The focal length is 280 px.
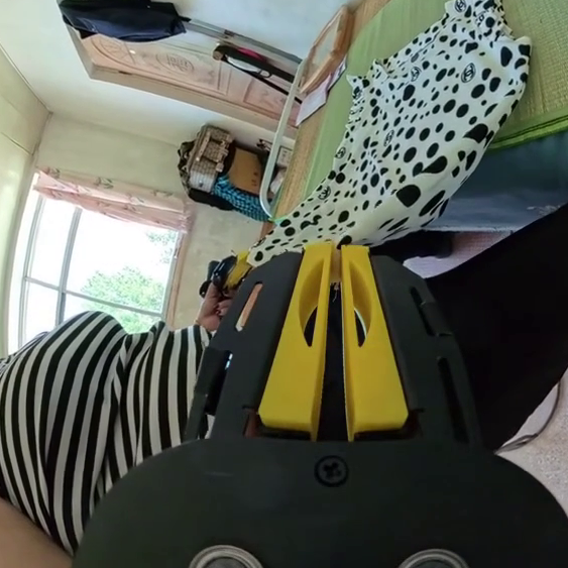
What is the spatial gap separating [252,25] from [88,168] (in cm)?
280.6

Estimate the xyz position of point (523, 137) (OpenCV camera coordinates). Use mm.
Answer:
(289, -177, 233)

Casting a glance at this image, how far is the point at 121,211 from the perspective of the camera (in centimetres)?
302.0

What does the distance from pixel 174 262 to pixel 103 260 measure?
3.085ft

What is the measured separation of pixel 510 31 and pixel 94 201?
382.0 cm

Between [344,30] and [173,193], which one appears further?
[173,193]

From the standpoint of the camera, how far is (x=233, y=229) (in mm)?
3456

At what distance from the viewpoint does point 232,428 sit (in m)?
0.063

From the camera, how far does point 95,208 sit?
293.7 centimetres

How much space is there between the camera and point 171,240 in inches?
133.04

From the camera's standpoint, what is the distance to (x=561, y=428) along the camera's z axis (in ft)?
1.698

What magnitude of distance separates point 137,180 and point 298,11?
274.1 centimetres

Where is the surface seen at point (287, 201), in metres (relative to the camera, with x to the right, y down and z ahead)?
(0.007, -0.361, 1.211)

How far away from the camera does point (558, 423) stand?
531 mm

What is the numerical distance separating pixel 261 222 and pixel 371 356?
3557mm

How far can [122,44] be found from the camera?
57.33 inches

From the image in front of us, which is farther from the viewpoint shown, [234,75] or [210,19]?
[234,75]

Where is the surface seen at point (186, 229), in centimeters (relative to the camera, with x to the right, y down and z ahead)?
(-118.1, -62.1, 327.0)

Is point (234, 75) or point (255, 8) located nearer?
point (255, 8)

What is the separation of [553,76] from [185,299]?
3684mm

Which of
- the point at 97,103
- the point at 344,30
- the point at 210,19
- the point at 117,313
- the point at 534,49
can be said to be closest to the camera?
the point at 534,49

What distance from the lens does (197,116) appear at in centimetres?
240.2

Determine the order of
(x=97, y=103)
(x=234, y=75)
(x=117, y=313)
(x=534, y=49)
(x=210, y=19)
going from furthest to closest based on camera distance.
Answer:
1. (x=117, y=313)
2. (x=97, y=103)
3. (x=234, y=75)
4. (x=210, y=19)
5. (x=534, y=49)
